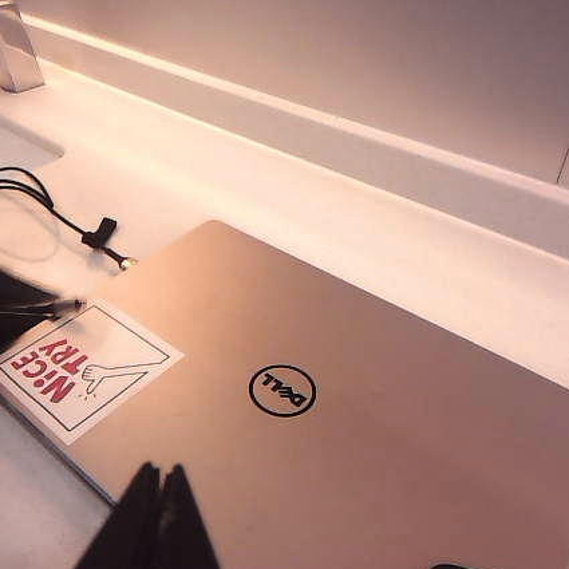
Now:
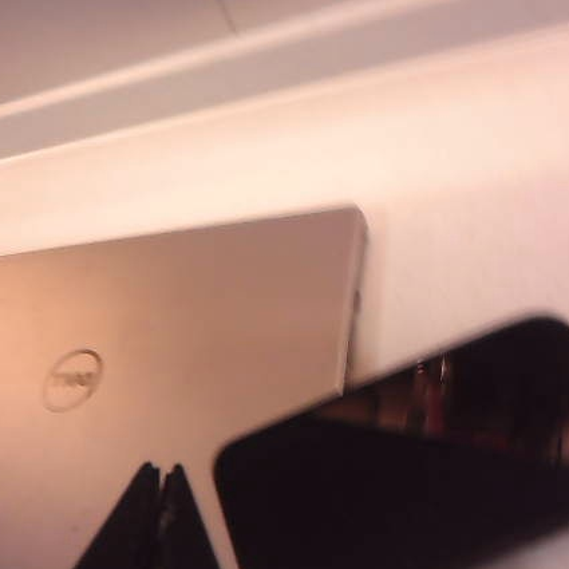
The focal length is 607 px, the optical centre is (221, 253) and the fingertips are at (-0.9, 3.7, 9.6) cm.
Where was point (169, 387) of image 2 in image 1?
[377, 463]
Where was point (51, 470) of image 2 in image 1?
[239, 458]
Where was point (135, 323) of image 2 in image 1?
[359, 381]
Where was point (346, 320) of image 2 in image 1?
out of view
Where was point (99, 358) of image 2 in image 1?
[314, 389]
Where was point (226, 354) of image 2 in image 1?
[445, 473]
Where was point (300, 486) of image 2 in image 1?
out of view
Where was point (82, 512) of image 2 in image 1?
[262, 519]
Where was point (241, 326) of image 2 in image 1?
[469, 458]
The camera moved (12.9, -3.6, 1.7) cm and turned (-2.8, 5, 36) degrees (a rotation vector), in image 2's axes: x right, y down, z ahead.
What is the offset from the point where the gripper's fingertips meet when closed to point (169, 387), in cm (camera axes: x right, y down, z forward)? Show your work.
Match in image 1: (377, 463)
Lens distortion: small
Corrected for the turn = (377, 463) rotated by (2.8, -5, -36) degrees = (404, 317)
Parallax in x = 404 - 169 = 235 px
Pixels from centre = 404 - 221 = 183 px
Depth = (focal length * move right - pixels from centre * move ahead) / parallax = (607 * 12.9 - 183 * 1.7) / 235 = (7830.3 - 311.1) / 235 = 7519.2 / 235 = 32.0 cm
Right of the camera = (x - centre x) * depth / focal length = (169 - 221) * 32.0 / 607 = -2.7 cm
Down from the camera = (y - centre y) * depth / focal length = (387 - 253) * 32.0 / 607 = 7.1 cm
Offset = (right, down, depth) - fingertips = (-2.7, 7.1, 32.0) - (-0.9, 3.7, 9.6) = (-1.8, 3.4, 22.4) cm
If I closed now, would that point be between the fingertips? no
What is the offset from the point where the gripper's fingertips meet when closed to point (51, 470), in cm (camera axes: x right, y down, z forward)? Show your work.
Match in image 1: (239, 458)
Lens distortion: small
Corrected for the turn = (239, 458) rotated by (2.8, -5, -36) degrees = (295, 393)
Parallax in x = 295 - 51 = 244 px
Pixels from centre = 295 - 221 = 74 px
Depth = (focal length * move right - pixels from centre * move ahead) / parallax = (607 * 12.9 - 74 * 1.7) / 244 = (7830.3 - 125.8) / 244 = 7704.5 / 244 = 31.6 cm
Right of the camera = (x - centre x) * depth / focal length = (51 - 221) * 31.6 / 607 = -8.9 cm
Down from the camera = (y - centre y) * depth / focal length = (470 - 253) * 31.6 / 607 = 11.3 cm
Offset = (right, down, depth) - fingertips = (-8.9, 11.3, 31.6) - (-0.9, 3.7, 9.6) = (-8.0, 7.6, 22.0) cm
If I closed now, would that point be between the fingertips? no
